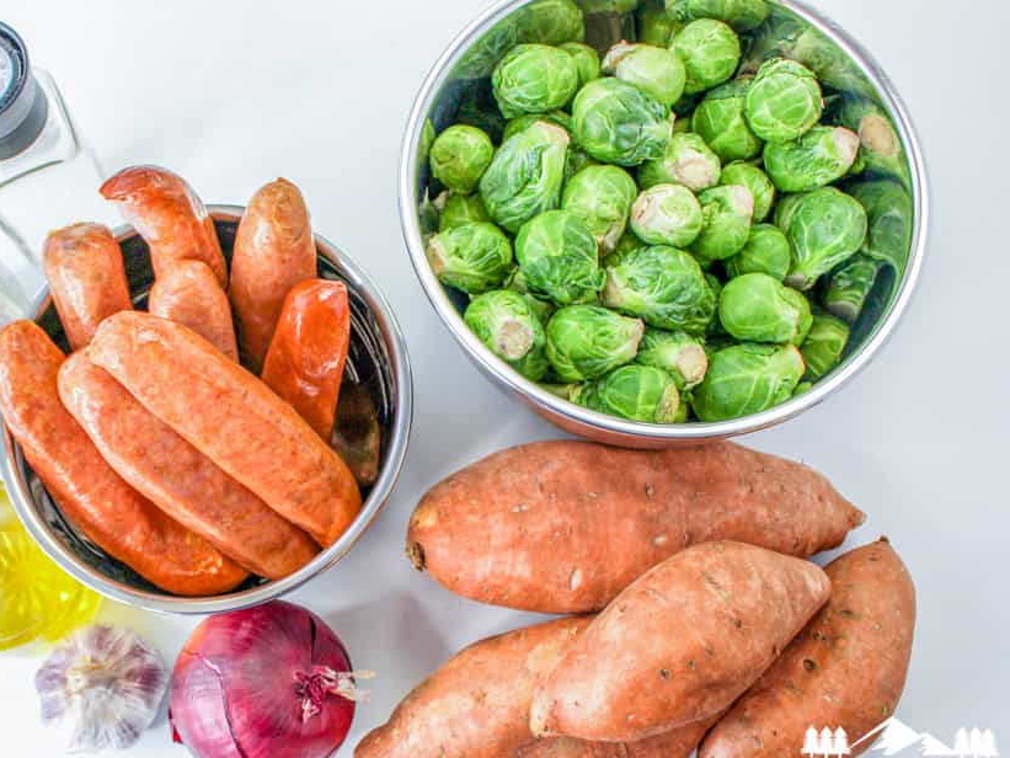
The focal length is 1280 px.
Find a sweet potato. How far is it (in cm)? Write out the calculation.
Pixel: (610, 519)
Opposite edges: (407, 542), (846, 501)
Span in the image = √((846 - 407)² + (542 - 501)²) = 441 px
Physical span ≈ 19.2 cm
Distance from the camera = focal length · physical span / span in the image = 1280 · 19.2 / 441 = 55.7 cm
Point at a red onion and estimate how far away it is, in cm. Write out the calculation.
Pixel: (262, 695)
Opposite edges: (176, 740), (346, 651)
Span in the image = √((346 - 176)² + (740 - 651)²) = 192 px
Physical span ≈ 8.1 cm
Distance from the camera = focal length · physical span / span in the image = 1280 · 8.1 / 192 = 54.0 cm
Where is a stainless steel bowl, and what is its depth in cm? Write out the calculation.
Pixel: (363, 372)
Opposite edges: (49, 553), (400, 335)
Span in the image = √((400 - 49)² + (553 - 335)²) = 413 px
Physical span ≈ 16.8 cm
Distance from the camera = focal length · physical span / span in the image = 1280 · 16.8 / 413 = 52.1 cm
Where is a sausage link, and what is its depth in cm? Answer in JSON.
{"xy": [92, 475], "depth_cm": 50.9}
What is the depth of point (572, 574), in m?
0.555
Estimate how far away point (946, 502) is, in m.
0.611
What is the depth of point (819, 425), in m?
0.617
